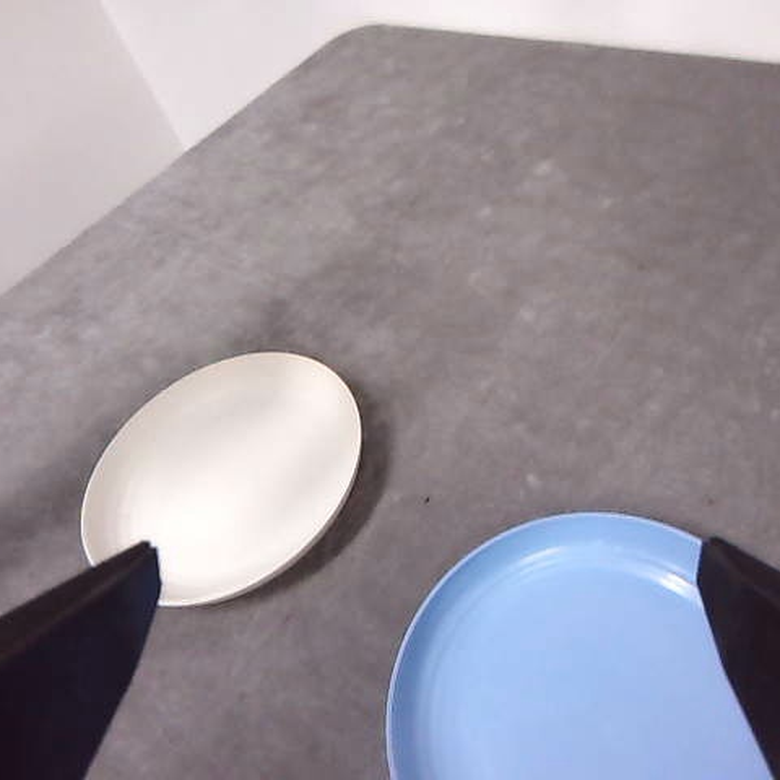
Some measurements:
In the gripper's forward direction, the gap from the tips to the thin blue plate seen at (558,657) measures 20 cm.
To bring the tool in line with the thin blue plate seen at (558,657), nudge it right.
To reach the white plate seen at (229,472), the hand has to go left.
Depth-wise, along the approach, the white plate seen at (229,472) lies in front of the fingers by 36 cm.
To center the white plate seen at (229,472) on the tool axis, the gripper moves 14 cm left and 17 cm down.
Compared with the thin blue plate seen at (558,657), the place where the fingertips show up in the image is higher.
